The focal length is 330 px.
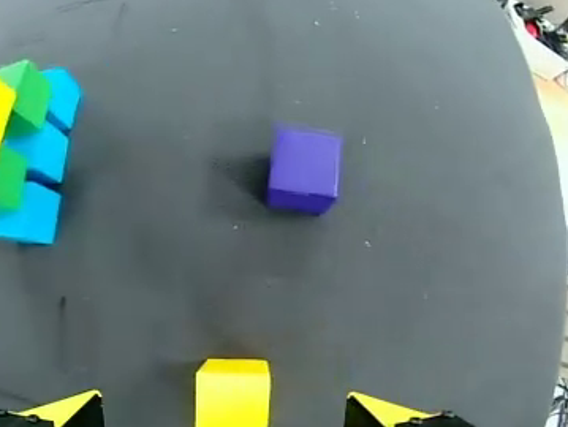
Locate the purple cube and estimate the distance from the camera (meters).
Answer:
(302, 170), 0.142 meters

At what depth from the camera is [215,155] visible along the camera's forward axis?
0.565 ft

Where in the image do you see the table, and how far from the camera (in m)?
(177, 287), 0.153 m

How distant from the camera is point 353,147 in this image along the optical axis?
180mm

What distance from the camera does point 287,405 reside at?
0.468ft

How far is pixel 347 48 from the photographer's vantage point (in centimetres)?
20.0

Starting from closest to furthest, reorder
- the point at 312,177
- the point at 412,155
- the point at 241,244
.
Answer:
the point at 312,177 < the point at 241,244 < the point at 412,155

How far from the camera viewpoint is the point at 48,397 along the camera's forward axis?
0.13 m

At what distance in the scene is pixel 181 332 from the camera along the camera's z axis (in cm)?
14.8

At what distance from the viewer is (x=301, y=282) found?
159 mm

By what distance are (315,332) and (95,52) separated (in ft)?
0.75

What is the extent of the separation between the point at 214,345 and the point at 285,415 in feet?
0.17

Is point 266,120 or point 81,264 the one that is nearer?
point 81,264

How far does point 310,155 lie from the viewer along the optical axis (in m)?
0.14

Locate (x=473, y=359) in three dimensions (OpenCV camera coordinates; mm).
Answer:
(114, 76, 157)

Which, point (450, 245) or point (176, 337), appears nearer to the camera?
point (176, 337)

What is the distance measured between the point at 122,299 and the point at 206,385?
0.07m

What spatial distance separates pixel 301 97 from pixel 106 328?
0.17 meters

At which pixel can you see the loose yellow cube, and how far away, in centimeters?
(231,399), 11.4 centimeters

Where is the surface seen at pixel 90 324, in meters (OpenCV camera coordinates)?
(-0.099, 0.055, 0.144)
